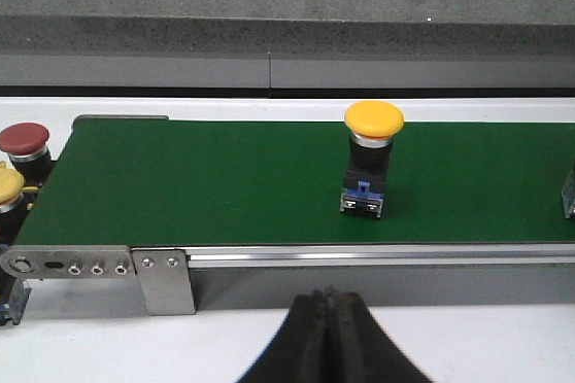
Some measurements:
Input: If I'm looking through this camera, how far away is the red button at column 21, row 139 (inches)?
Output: About 15.7 inches
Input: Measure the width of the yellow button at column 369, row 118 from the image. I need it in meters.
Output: About 0.037 meters
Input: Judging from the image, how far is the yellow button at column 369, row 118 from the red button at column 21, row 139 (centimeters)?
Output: About 27.7 centimeters
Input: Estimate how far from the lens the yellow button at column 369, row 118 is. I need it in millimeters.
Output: About 322 millimeters
